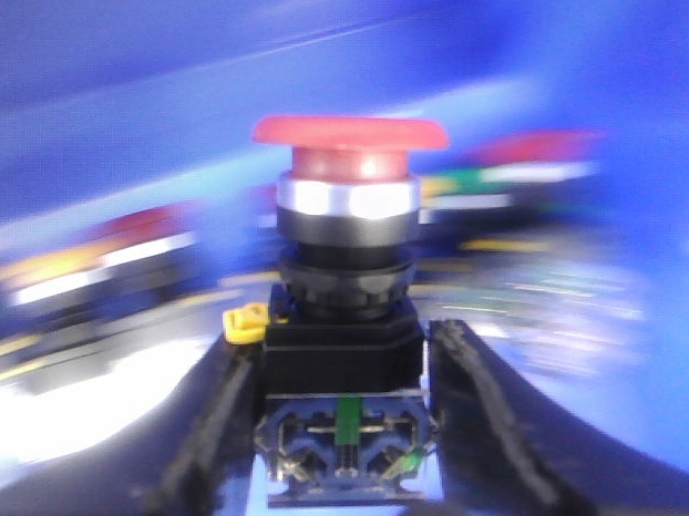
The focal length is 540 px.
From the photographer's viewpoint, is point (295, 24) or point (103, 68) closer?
point (103, 68)

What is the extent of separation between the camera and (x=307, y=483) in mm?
109

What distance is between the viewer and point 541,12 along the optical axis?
0.783 ft

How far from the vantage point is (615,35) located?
0.205 m

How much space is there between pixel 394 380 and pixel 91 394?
163 millimetres

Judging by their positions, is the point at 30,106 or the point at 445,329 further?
the point at 30,106

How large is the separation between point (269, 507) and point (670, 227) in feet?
0.597

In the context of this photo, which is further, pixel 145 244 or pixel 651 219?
pixel 145 244

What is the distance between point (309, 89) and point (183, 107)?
0.060m

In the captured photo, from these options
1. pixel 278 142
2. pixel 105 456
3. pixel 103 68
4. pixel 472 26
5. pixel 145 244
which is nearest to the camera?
pixel 105 456

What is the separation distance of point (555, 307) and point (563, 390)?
39mm

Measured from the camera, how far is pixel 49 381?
220 mm

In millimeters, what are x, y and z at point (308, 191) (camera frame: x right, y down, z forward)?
(-7, -12, 98)

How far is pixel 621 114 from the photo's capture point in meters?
0.214

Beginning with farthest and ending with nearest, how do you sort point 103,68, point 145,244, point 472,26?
1. point 472,26
2. point 145,244
3. point 103,68

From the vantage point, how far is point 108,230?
0.780 ft

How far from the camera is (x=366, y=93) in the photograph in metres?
0.264

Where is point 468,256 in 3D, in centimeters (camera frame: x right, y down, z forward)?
(5.4, -0.1, 23.6)

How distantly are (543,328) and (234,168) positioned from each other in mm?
157

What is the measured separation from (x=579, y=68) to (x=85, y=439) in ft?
0.826

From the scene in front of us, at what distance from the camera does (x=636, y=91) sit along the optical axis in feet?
0.669

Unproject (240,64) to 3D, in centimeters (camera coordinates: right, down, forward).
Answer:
(-4.8, -9.0, 24.9)

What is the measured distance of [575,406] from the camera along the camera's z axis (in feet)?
0.819
